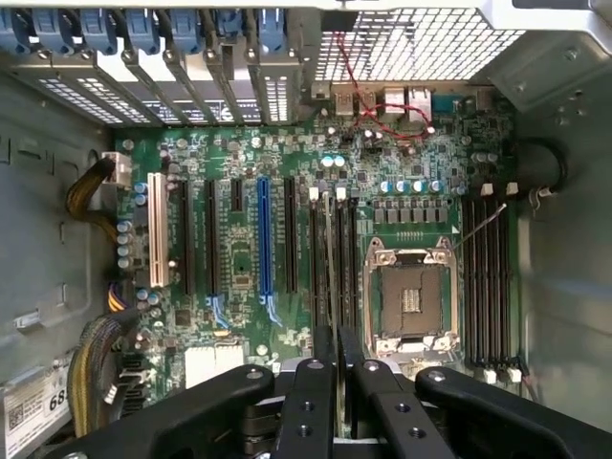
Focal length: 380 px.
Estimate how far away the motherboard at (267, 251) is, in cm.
30.5
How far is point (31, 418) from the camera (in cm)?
20.8
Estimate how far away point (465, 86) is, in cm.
27.9
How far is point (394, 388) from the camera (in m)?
0.096
